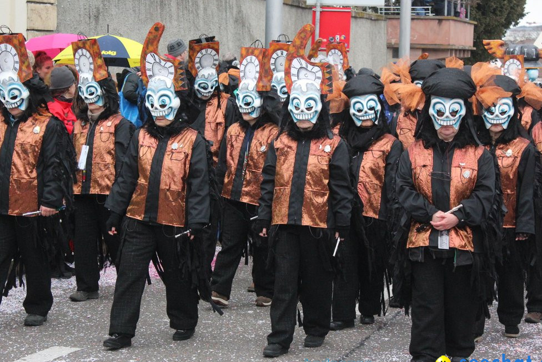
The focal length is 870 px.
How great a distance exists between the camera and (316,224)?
19.8 ft

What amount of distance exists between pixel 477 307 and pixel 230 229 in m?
2.64

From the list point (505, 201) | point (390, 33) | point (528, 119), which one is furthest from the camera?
point (390, 33)

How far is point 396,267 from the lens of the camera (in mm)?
5637

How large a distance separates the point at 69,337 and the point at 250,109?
2.50m

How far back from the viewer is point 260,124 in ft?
25.0

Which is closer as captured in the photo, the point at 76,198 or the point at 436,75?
the point at 436,75

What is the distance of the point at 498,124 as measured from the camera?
6.41 m

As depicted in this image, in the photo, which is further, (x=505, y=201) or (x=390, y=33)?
(x=390, y=33)

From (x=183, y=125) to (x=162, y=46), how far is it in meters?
9.52

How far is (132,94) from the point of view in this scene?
939 cm

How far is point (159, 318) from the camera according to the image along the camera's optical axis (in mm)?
6989

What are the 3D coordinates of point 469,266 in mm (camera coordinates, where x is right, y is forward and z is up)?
(1262, 5523, -540)

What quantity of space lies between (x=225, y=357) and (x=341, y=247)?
1122mm

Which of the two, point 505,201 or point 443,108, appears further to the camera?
point 505,201

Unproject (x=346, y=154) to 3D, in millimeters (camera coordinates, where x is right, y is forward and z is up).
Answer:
(531, 6121, 184)

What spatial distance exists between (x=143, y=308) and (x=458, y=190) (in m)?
3.06

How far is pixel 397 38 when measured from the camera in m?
27.3

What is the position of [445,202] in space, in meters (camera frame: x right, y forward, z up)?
(1.10, 5.48, -0.14)

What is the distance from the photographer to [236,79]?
992cm

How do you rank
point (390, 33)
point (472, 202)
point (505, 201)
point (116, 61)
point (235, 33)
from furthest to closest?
point (390, 33)
point (235, 33)
point (116, 61)
point (505, 201)
point (472, 202)

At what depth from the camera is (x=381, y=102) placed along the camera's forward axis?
679 cm

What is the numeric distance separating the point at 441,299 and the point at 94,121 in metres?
3.61
